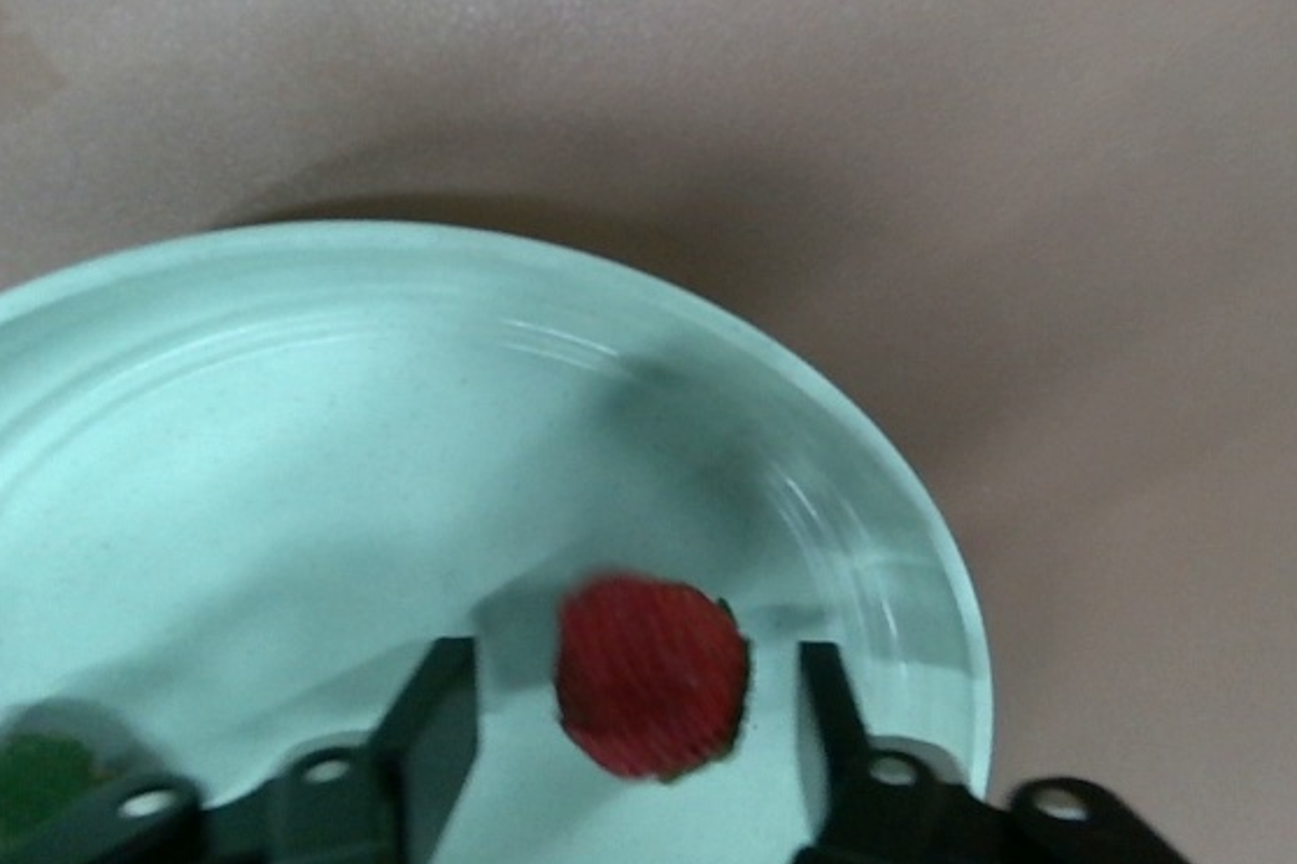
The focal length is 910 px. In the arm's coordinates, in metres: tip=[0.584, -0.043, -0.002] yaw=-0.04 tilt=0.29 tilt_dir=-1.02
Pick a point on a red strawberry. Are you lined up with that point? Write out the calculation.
Red strawberry: pixel (650, 676)
Where the gripper would land: (635, 684)
Error right in the picture: about 0.001 m
Error up in the picture: about 0.021 m
Picture right, in the arm's axes = (cos(yaw), sin(yaw)) = (cos(-0.04), sin(-0.04)) = (0.999, -0.040)
Picture up, in the arm's axes = (-sin(yaw), cos(yaw)) = (0.040, 0.999)
Move = error right * picture right + error up * picture up = 0.001 * (0.999, -0.040) + 0.021 * (0.040, 0.999) = (0.002, 0.021) m
Goal = tip + move = (0.584, -0.043) + (0.002, 0.021) = (0.586, -0.022) m
Length of the move = sqrt(0.002^2 + 0.021^2) = 0.021 m
Lined up (within 0.02 m)? 0.021 >= 0.02, so no
